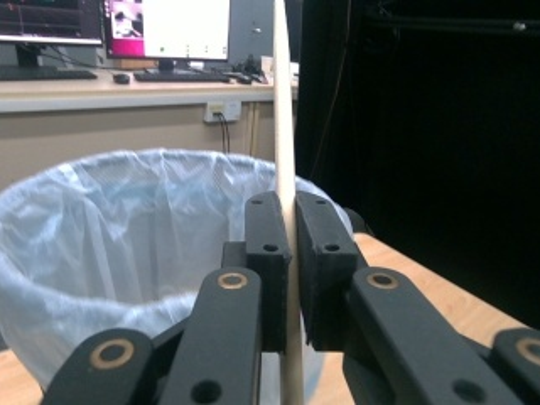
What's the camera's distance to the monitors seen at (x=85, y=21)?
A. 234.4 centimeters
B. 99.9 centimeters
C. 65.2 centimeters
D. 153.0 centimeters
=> D
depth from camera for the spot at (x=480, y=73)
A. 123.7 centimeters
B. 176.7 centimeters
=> A
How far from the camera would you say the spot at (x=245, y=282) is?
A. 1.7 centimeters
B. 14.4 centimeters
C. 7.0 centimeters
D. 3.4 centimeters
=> C
